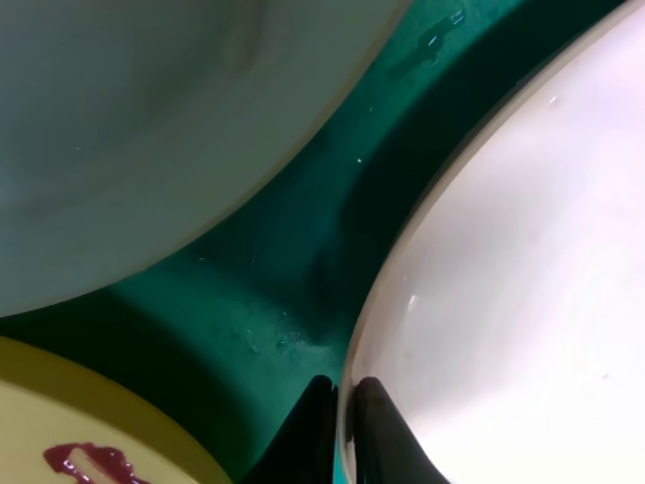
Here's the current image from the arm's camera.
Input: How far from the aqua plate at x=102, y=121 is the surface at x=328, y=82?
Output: 4.0 centimeters or so.
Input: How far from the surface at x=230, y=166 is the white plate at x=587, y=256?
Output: 8.4 centimeters or so.
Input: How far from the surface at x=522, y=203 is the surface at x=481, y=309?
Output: 2.8 centimeters or so.
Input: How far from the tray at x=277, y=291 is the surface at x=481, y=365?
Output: 5.7 centimeters or so.
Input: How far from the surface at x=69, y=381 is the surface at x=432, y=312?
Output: 8.0 centimeters or so.
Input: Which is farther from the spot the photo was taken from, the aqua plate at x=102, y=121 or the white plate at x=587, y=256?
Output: The white plate is more distant.
